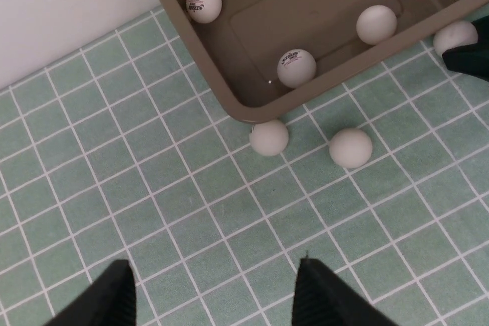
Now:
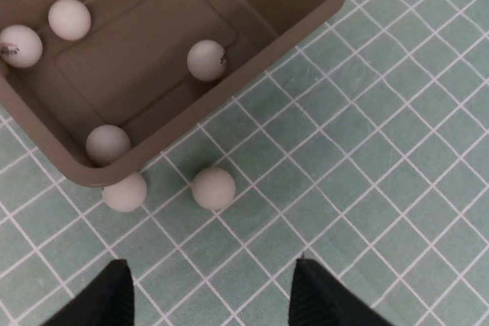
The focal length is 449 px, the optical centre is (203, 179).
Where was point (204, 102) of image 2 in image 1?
[356, 65]
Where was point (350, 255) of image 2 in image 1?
[480, 237]
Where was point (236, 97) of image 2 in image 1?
[390, 68]
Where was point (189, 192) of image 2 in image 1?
[326, 149]
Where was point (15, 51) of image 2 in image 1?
[201, 7]
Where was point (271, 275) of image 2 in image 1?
[392, 239]
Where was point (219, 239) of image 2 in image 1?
[347, 196]
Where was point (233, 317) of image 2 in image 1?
[347, 267]
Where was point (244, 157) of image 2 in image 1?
[386, 125]
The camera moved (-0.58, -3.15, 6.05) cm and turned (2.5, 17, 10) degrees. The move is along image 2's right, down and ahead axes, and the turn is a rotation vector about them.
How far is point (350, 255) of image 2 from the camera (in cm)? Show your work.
Match in image 1: (480, 237)
Lens distortion: small
With the camera's turn undone = (480, 237) rotated by (-2.5, -17, -10) degrees = (328, 216)
Parallax in y = 216 - 255 = -39 px
Pixels from centre = 216 - 179 = 37 px
Depth = (focal length · move down - pixels from centre · move ahead) / parallax = (449 · (-3.15) - 37 · 6.05) / (-39) = (-1414.35 - 223.85) / (-39) = -1638.2 / (-39) = 42.0 cm
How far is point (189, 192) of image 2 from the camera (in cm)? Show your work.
Match in image 1: (326, 149)
Lens distortion: small
With the camera's turn undone = (326, 149) rotated by (-2.5, -17, -10) degrees = (185, 161)
Parallax in y = 161 - 192 = -31 px
Pixels from centre = 161 - 179 = -18 px
Depth = (focal length · move down - pixels from centre · move ahead) / parallax = (449 · (-3.15) - (-18) · 6.05) / (-31) = (-1414.35 - (-108.9)) / (-31) = -1305.45 / (-31) = 42.1 cm
